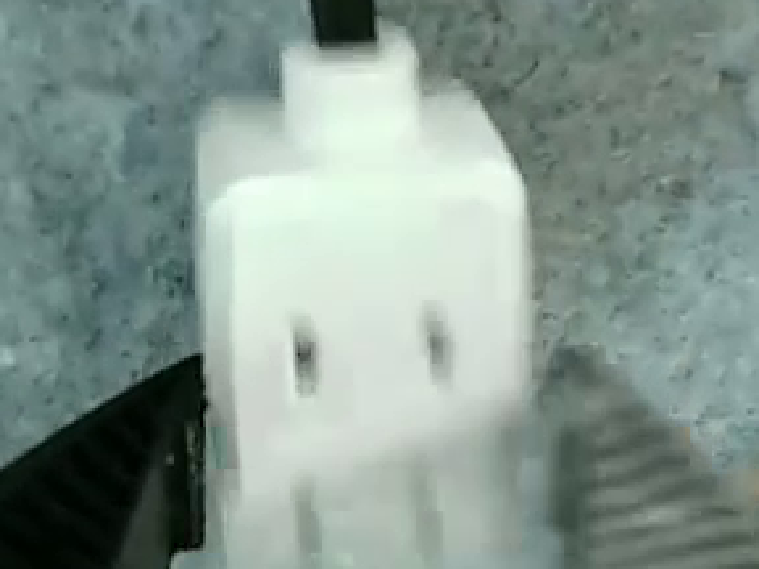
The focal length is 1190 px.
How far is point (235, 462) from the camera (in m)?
0.11
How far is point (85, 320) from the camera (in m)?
0.13
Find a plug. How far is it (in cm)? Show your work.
Location: (365, 243)
Opposite edges: (202, 315), (531, 299)
Apparent span = sqrt((531 - 202)^2 + (315 - 299)^2) = 329 px
Physical span ≈ 3.1 cm
Depth = focal length * physical span / apparent span = 1190 * 3.1 / 329 = 11.2 cm
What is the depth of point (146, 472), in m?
0.11
